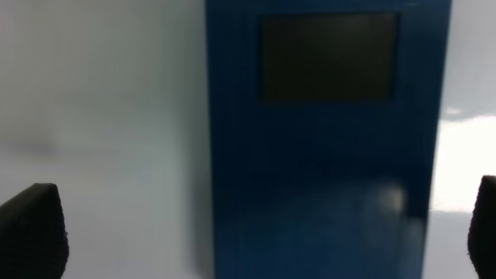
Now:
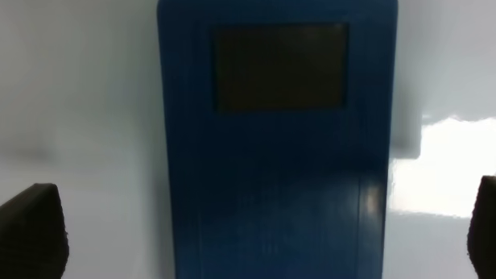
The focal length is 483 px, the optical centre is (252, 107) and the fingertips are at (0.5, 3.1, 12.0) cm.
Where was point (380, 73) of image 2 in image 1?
[433, 63]
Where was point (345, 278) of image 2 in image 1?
[385, 274]
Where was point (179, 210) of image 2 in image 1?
[223, 200]
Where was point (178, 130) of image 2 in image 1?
[223, 120]
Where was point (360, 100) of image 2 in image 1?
[411, 91]
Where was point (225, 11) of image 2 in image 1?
[275, 0]
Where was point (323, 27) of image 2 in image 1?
[372, 16]
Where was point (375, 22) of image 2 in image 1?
[428, 12]
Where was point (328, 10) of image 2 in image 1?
out of view
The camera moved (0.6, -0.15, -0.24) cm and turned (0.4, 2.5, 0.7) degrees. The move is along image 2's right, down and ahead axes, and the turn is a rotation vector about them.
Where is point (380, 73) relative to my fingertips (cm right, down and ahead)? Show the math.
Same point in image 1: (433, 63)
Lens distortion: small
Corrected for the turn = (433, 63) rotated by (-0.4, -2.5, -0.7) degrees = (409, 65)
Shift in x = 409 - 380 = 29 px
Pixels from centre = 409 - 252 = 157 px
Depth = (focal length * move right - pixels from centre * move ahead) / shift = (483 * 0.6 - 157 * (-0.24)) / 29 = (289.8 - (-37.68)) / 29 = 327.48 / 29 = 11.3 cm
Right of the camera = (x - centre x) * depth / focal length = (380 - 252) * 11.3 / 483 = 3.0 cm
Down from the camera = (y - centre y) * depth / focal length = (73 - 107) * 11.3 / 483 = -0.8 cm
From the fingertips = (right, down, depth) - fingertips = (3.0, -0.8, 11.3) - (0.5, 3.1, 12.0) = (2.5, -3.9, -0.7) cm
Would closing now pinch that exact spot? no
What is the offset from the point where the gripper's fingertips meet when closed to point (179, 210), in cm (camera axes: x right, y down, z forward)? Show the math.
Same point in image 1: (223, 200)
Lens distortion: small
Corrected for the turn = (223, 200) rotated by (-0.4, -2.5, -0.7) degrees = (203, 204)
Shift in x = 203 - 179 = 24 px
Pixels from centre = 203 - 252 = -49 px
Depth = (focal length * move right - pixels from centre * move ahead) / shift = (483 * 0.6 - (-49) * (-0.24)) / 24 = (289.8 - 11.76) / 24 = 278.04 / 24 = 11.6 cm
Right of the camera = (x - centre x) * depth / focal length = (179 - 252) * 11.6 / 483 = -1.8 cm
Down from the camera = (y - centre y) * depth / focal length = (210 - 107) * 11.6 / 483 = 2.5 cm
From the fingertips = (right, down, depth) - fingertips = (-1.8, 2.5, 11.6) - (0.5, 3.1, 12.0) = (-2.3, -0.6, -0.4) cm
Would closing now pinch that exact spot? maybe
